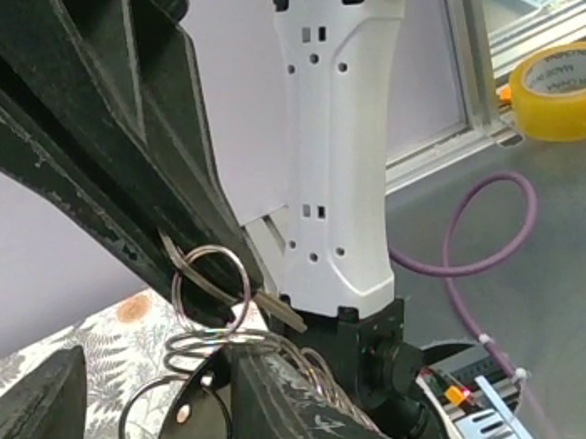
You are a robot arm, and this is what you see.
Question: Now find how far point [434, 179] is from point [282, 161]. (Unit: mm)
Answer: Around 158 mm.

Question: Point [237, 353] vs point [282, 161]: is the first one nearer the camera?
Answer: Yes.

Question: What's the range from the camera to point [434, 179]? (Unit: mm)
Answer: Around 785 mm.

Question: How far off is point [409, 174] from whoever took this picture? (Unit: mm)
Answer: Around 797 mm.

